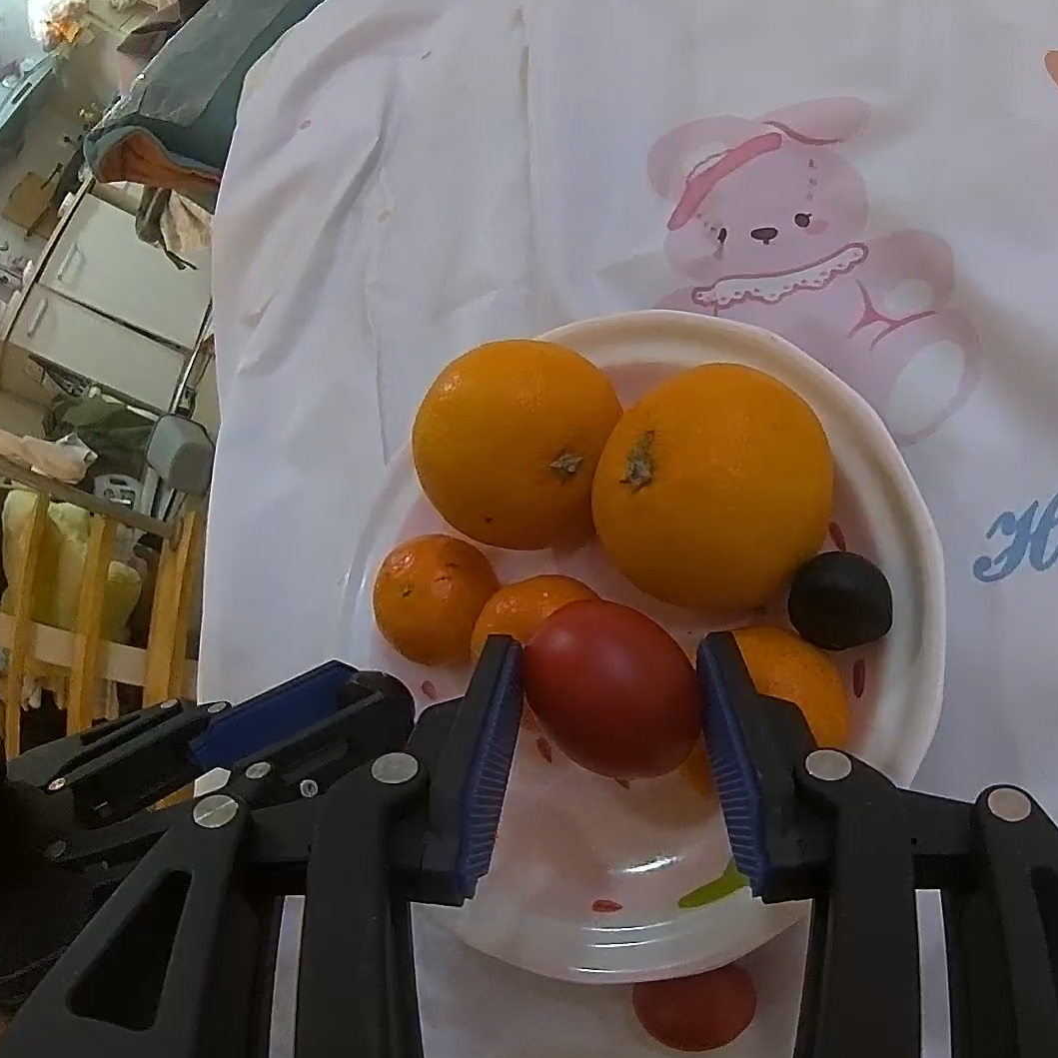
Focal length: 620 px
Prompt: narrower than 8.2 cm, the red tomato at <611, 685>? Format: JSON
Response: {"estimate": true}

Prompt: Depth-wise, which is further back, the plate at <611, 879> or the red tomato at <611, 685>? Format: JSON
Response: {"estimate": "plate"}

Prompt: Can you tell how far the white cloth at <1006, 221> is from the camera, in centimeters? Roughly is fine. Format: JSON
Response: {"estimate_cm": 14}

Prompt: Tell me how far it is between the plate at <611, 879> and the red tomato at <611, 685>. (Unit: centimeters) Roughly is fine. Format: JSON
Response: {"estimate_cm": 9}

